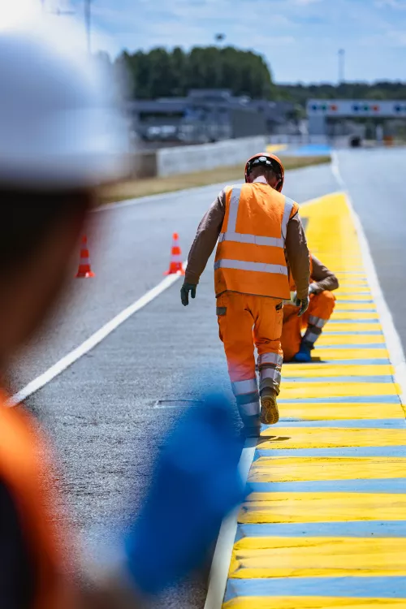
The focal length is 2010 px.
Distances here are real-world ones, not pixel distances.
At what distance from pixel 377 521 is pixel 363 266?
21002mm

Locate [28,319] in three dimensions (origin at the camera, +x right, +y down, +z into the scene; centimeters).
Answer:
(-41, 4, 475)

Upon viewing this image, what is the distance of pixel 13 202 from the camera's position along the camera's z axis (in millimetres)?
4406

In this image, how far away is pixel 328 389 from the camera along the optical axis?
48.1ft

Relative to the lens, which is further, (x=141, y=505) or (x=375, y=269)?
(x=375, y=269)

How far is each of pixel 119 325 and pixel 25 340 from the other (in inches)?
616

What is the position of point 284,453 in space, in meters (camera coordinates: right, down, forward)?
(0.46, 0.85, 11.46)

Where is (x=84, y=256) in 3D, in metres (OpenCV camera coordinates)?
(-0.31, -0.13, 5.30)

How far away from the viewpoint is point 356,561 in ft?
27.1

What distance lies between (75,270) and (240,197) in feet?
22.3

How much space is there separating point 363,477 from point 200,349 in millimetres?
7620

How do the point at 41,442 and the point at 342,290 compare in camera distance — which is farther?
the point at 342,290

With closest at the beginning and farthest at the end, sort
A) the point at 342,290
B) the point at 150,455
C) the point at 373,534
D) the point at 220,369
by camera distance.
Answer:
the point at 373,534 < the point at 150,455 < the point at 220,369 < the point at 342,290

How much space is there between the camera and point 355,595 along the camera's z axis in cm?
766

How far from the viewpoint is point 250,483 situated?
34.0 ft

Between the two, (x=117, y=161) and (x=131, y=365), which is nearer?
(x=117, y=161)

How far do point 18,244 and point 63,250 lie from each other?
0.28 metres

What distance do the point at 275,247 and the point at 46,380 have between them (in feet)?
13.4

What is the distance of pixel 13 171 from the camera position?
4.45 metres

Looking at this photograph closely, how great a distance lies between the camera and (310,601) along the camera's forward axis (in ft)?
24.9

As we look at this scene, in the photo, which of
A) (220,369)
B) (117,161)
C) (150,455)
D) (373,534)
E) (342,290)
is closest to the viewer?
(117,161)

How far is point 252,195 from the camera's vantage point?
38.4ft

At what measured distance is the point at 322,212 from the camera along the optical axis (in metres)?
49.0
